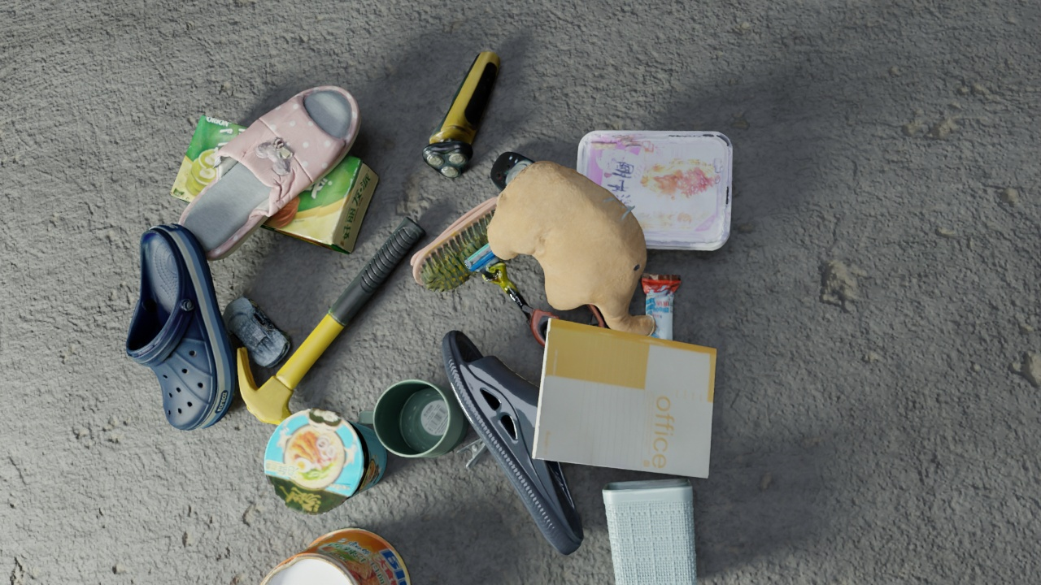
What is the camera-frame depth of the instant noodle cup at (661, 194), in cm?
85.8
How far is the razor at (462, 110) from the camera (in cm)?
92.7
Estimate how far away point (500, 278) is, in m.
0.85
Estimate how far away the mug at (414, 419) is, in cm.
83.1
